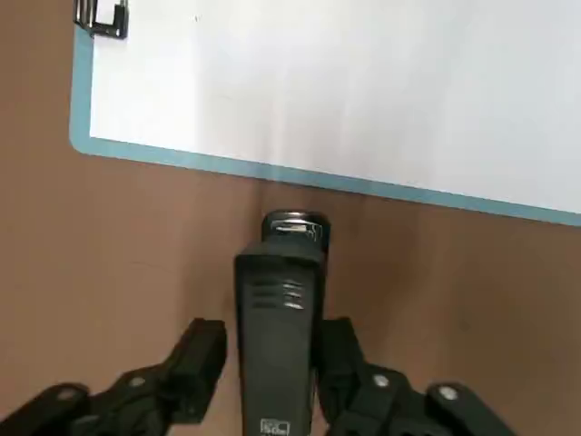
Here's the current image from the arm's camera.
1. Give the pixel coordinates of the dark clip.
[100, 17]
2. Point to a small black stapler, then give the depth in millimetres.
[279, 309], 125 mm
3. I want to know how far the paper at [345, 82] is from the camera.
195 mm
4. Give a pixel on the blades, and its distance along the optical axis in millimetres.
blades not visible
